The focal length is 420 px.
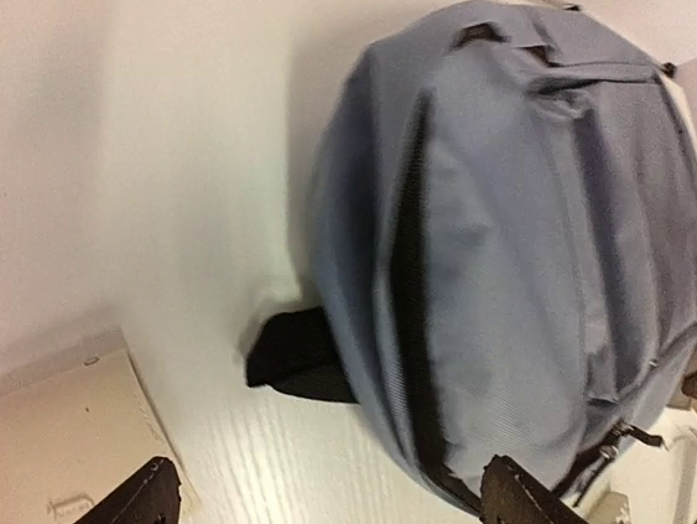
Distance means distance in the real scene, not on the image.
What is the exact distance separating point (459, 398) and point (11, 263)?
0.21 metres

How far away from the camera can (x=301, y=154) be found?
207 mm

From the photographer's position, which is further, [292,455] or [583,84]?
[583,84]

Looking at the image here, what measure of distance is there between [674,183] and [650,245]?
0.08m

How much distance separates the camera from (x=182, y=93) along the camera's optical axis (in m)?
0.18

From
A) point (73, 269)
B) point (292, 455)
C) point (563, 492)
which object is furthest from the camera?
point (563, 492)

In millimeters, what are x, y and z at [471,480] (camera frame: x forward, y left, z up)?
(187, -62, -109)

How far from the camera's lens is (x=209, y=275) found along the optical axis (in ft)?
0.60

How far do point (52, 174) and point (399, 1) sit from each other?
0.23 metres

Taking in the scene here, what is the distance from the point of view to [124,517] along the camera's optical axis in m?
0.06

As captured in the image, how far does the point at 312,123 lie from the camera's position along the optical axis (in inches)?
8.32

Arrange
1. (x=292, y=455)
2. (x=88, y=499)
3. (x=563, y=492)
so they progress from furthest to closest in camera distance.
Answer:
(x=563, y=492) → (x=292, y=455) → (x=88, y=499)

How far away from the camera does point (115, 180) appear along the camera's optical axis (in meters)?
0.17

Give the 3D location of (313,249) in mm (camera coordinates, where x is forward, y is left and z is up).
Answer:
(205, 17, 6)

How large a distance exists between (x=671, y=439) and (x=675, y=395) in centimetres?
9.9

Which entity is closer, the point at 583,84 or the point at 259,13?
the point at 259,13

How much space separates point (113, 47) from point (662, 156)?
0.41 meters

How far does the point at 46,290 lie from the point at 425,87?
0.18 m

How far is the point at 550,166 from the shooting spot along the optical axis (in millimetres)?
226

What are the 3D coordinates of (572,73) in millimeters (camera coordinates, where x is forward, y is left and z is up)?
(240, -153, 127)

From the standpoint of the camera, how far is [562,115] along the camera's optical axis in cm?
24.0

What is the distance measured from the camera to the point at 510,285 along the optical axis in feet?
0.63

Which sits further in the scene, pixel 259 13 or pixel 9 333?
pixel 259 13
